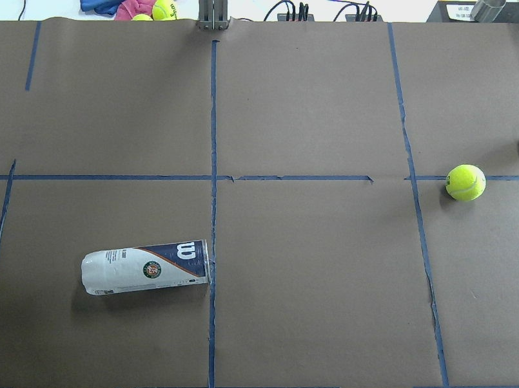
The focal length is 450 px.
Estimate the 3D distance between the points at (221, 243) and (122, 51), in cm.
50.8
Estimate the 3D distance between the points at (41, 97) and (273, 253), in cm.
59.3
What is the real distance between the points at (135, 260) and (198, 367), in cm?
21.2
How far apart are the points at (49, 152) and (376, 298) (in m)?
0.699
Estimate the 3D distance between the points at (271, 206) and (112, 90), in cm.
43.2
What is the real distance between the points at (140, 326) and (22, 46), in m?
0.694
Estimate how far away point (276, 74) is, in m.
0.987
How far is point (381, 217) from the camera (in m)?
0.869
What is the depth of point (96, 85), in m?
0.977
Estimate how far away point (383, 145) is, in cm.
93.0
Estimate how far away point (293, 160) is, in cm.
91.4
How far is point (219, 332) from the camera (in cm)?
78.9
